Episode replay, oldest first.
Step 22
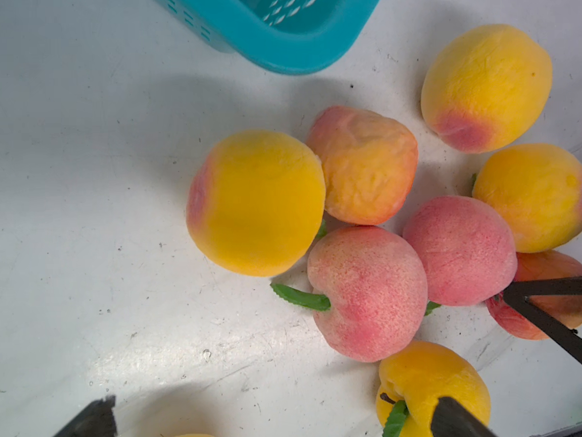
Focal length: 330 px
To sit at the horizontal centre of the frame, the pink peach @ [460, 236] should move left.
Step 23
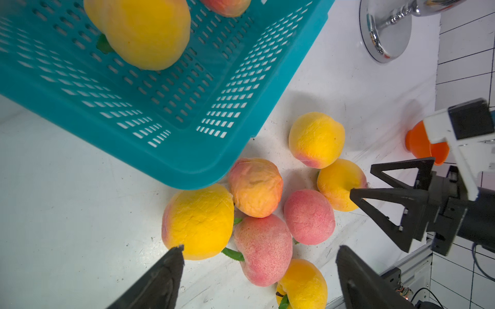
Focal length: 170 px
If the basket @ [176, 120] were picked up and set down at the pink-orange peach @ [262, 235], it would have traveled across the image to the right.
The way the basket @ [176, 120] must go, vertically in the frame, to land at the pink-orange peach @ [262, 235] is down.
